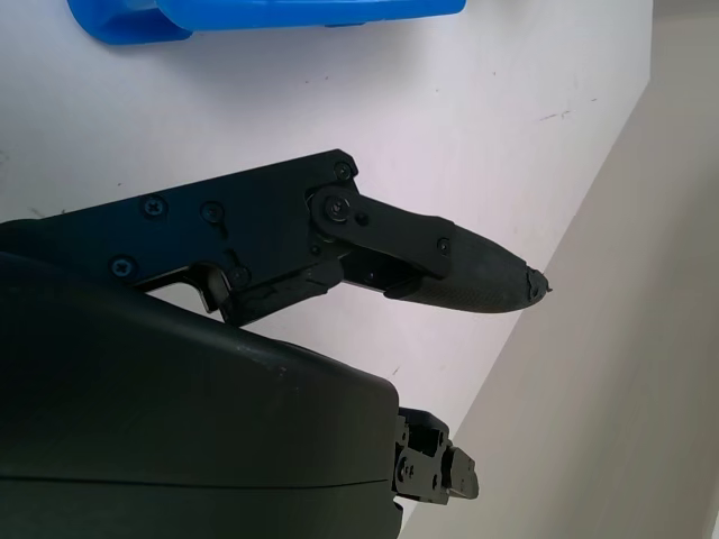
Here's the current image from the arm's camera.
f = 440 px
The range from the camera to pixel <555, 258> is 694 mm.
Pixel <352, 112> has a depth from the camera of 296 mm.
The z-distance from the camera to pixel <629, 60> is 707 mm.
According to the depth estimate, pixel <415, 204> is 370 mm from the camera.
